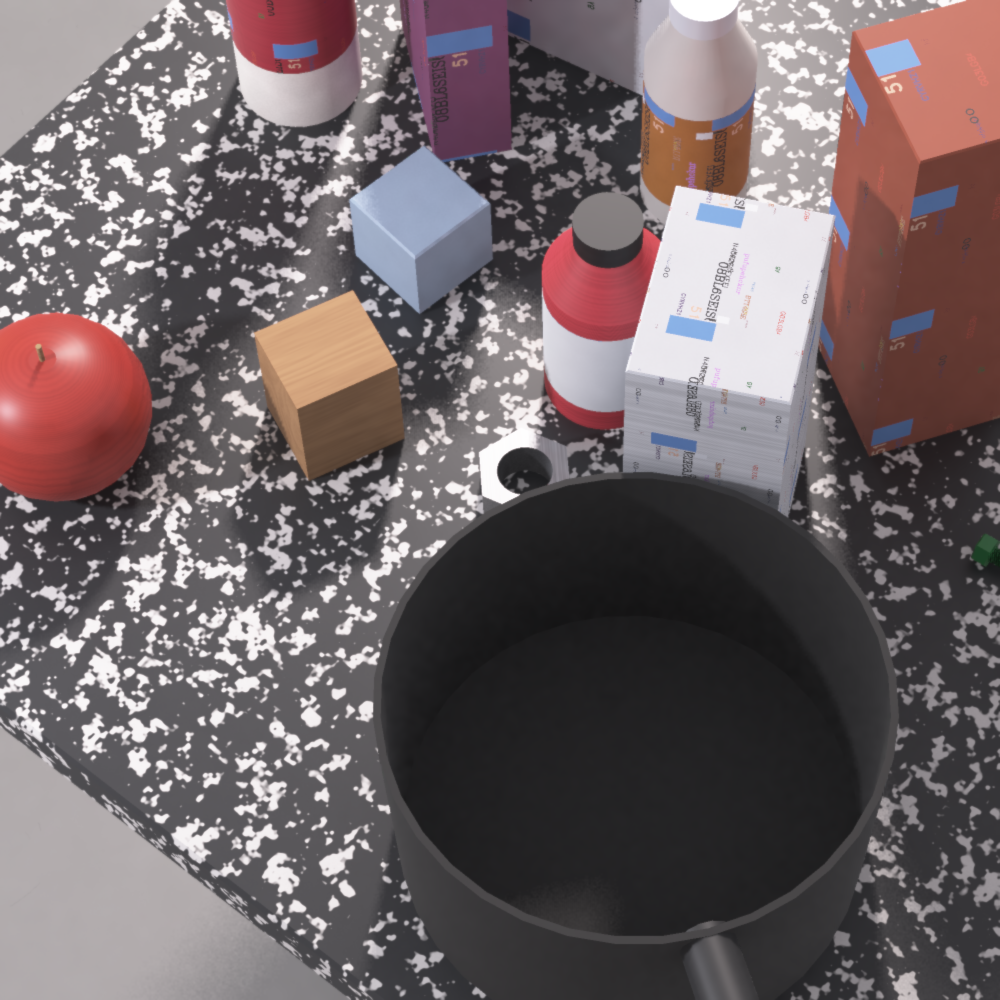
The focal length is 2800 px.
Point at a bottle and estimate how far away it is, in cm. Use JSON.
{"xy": [697, 103], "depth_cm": 123.2}
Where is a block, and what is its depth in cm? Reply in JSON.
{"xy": [330, 384], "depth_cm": 120.4}
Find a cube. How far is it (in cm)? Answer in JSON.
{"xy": [422, 229], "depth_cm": 126.2}
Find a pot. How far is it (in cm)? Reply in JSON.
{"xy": [633, 742], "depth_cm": 117.7}
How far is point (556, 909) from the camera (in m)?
1.140
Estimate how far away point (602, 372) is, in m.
1.219
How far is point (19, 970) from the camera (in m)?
1.852
